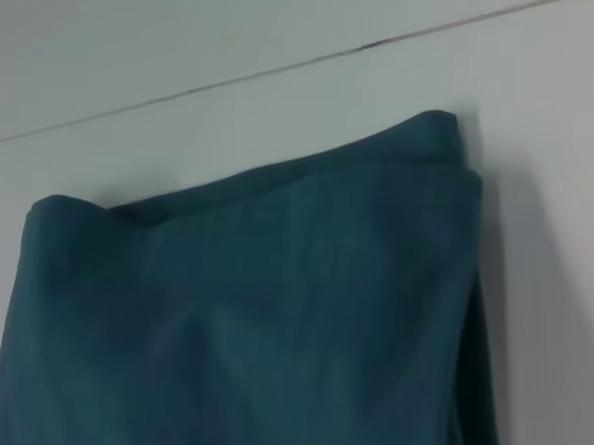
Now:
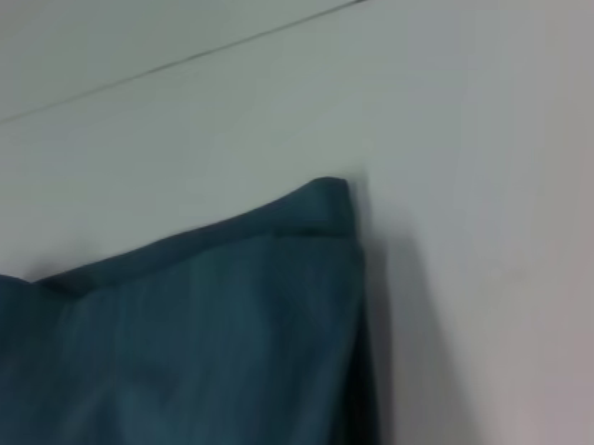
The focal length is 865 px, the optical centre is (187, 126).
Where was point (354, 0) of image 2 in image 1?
[358, 47]
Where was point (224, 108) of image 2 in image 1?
[222, 145]
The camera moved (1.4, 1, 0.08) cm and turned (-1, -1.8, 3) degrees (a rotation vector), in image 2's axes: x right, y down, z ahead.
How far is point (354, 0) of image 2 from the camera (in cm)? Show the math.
Match in image 1: (358, 47)
Lens distortion: small
Without the rotation = (358, 47) rotated by (1, 1.8, -3) degrees = (382, 22)
Parallax in x = 382 − 354 = 28 px
Pixels from centre = 382 − 187 = 195 px
Depth = (focal length × move right − pixels from centre × move ahead) ÷ parallax = (865 × 1.4 − 195 × 0.08) ÷ 28 = (1211 − 15.6) ÷ 28 = 1195.4 ÷ 28 = 42.7 cm
